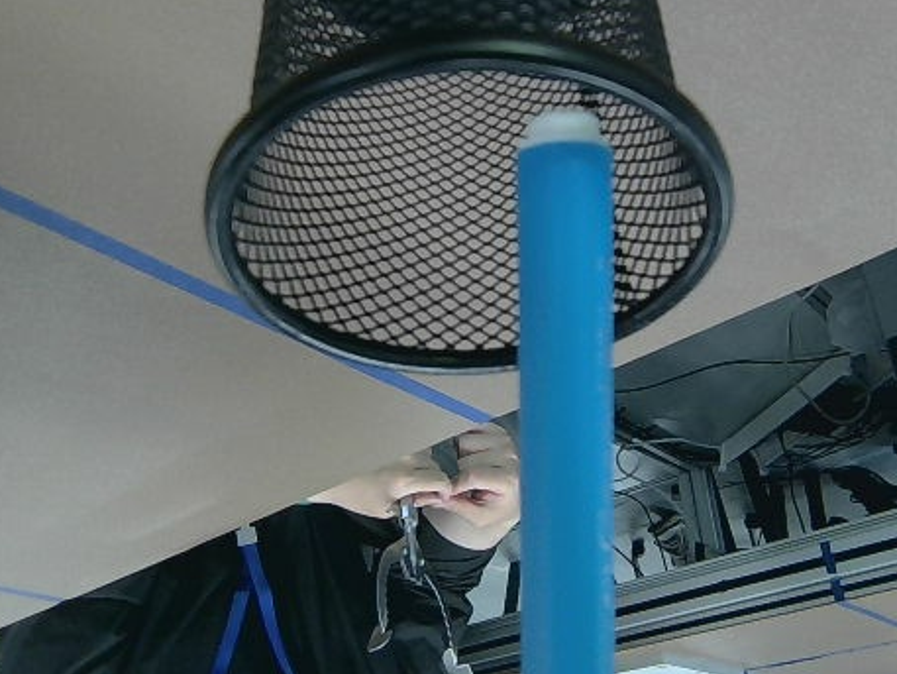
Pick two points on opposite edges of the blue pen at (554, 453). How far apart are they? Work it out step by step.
Real span ≈ 1.2 cm
Edges: (521, 454), (613, 453)
Span in the image = √((613 − 521)² + (454 − 453)²) = 92 px
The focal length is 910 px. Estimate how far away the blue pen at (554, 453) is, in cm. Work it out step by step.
Depth = focal length × real span / span in the image = 910 × 1.2 / 92 = 11.9 cm
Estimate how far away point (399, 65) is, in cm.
12.1
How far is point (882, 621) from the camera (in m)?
0.950
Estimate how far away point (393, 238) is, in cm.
20.2
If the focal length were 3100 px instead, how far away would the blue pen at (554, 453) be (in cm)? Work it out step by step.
Depth = focal length × real span / span in the image = 3100 × 1.2 / 92 = 40.4 cm
